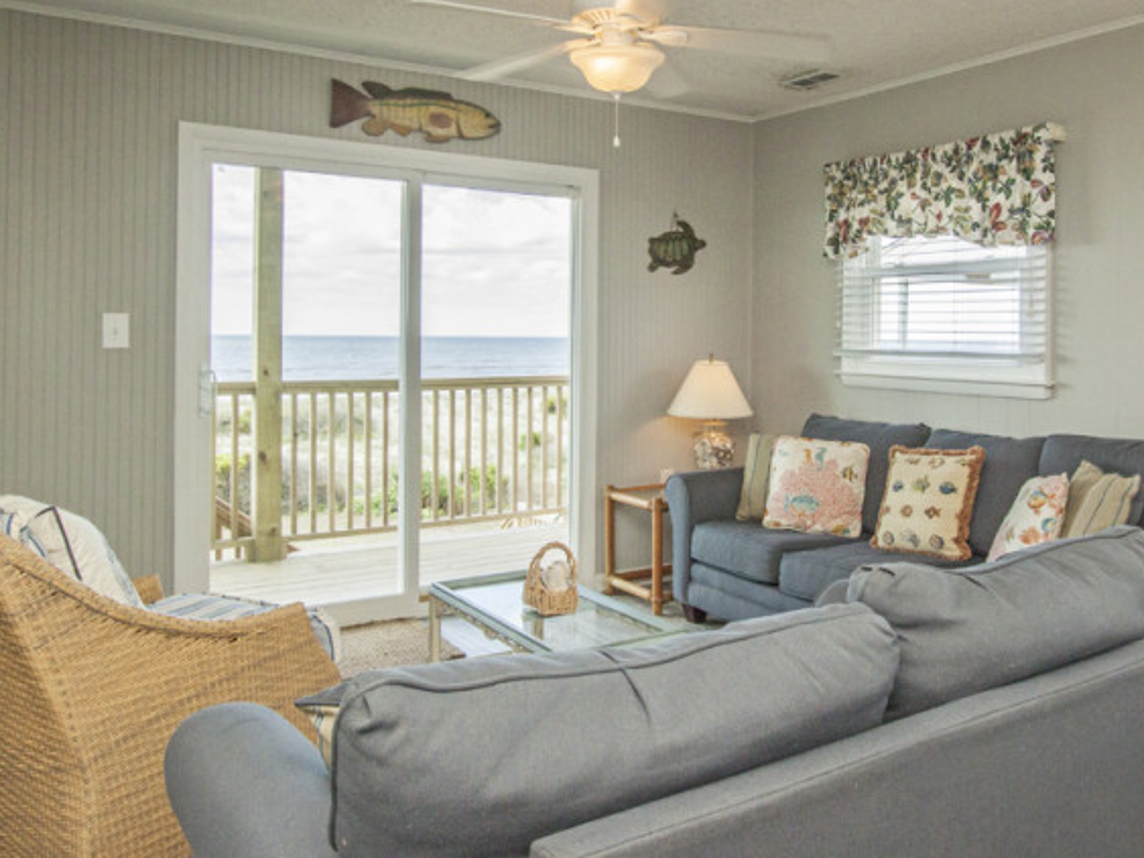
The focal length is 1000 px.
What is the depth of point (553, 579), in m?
3.117
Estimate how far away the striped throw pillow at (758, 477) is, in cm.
431.2
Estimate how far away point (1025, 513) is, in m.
3.250
